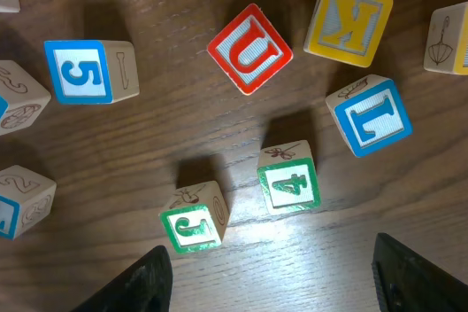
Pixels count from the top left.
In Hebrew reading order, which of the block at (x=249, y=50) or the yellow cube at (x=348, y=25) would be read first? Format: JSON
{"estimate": "the yellow cube"}
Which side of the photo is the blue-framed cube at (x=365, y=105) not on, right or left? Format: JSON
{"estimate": "left"}
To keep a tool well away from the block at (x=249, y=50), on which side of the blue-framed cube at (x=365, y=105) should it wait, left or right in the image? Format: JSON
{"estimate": "right"}
